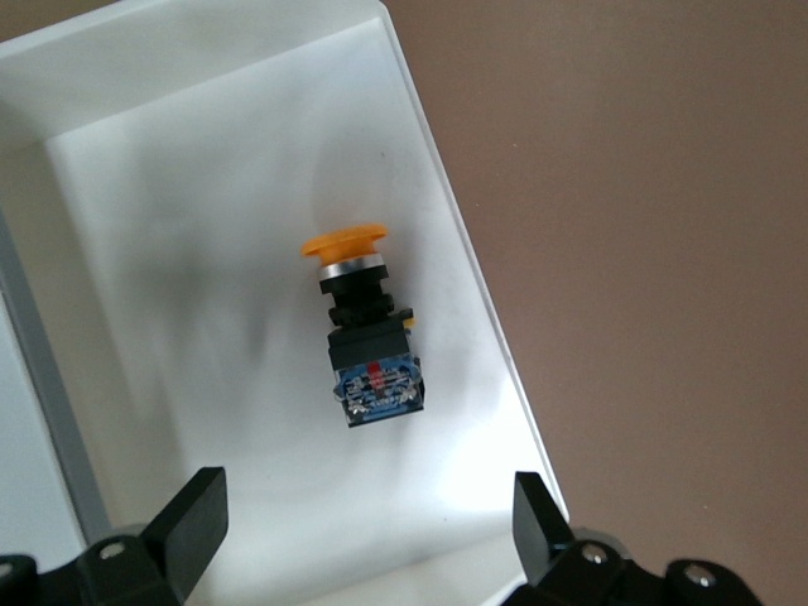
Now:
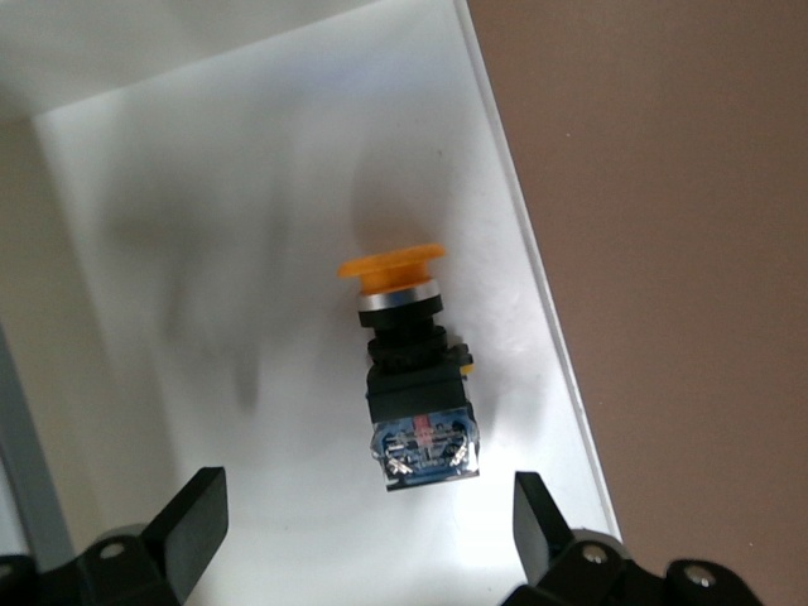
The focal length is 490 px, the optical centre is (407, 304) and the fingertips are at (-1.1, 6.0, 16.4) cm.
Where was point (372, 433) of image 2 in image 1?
[334, 379]
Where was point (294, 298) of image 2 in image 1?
[268, 278]
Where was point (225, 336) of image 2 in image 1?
[213, 321]
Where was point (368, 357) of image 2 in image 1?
[330, 323]
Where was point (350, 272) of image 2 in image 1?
[310, 247]
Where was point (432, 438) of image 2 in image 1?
[383, 380]
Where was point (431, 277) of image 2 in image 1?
[377, 250]
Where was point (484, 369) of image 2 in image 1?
[427, 328]
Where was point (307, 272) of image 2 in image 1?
[278, 256]
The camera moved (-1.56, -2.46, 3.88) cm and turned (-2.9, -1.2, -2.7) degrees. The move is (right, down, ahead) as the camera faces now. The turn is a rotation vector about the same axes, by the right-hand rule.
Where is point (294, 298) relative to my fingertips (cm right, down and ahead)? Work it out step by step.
Same point in image 1: (268, 278)
Lens distortion: small
Without the rotation = (268, 278) rotated by (2.9, 1.2, 2.7) degrees = (280, 247)
Shift in y = 247 - 298 = -51 px
Pixels from centre = 247 - 304 = -57 px
Depth = (focal length * move down - pixels from centre * move ahead) / shift = (490 * (-2.46) - (-57) * 3.88) / (-51) = (-1205.4 - (-221.16)) / (-51) = -984.24 / (-51) = 19.3 cm
Right of the camera = (x - centre x) * depth / focal length = (294 - 407) * 19.3 / 490 = -4.5 cm
Down from the camera = (y - centre y) * depth / focal length = (298 - 304) * 19.3 / 490 = -0.2 cm
Offset = (right, down, depth) - fingertips = (-4.5, -0.2, 19.3) - (-1.1, 6.0, 16.4) = (-3.4, -6.2, 2.9) cm
Between the fingers? no
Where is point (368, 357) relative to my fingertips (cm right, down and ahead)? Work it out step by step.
Same point in image 1: (330, 323)
Lens distortion: small
Without the rotation = (330, 323) rotated by (2.9, 1.2, 2.7) degrees = (340, 295)
Shift in y = 295 - 357 = -62 px
Pixels from centre = 295 - 304 = -9 px
Depth = (focal length * move down - pixels from centre * move ahead) / shift = (490 * (-2.46) - (-9) * 3.88) / (-62) = (-1205.4 - (-34.92)) / (-62) = -1170.48 / (-62) = 18.9 cm
Right of the camera = (x - centre x) * depth / focal length = (368 - 407) * 18.9 / 490 = -1.5 cm
Down from the camera = (y - centre y) * depth / focal length = (357 - 304) * 18.9 / 490 = 2.0 cm
Offset = (right, down, depth) - fingertips = (-1.5, 2.0, 18.9) - (-1.1, 6.0, 16.4) = (-0.4, -4.0, 2.5) cm
Between the fingers? no
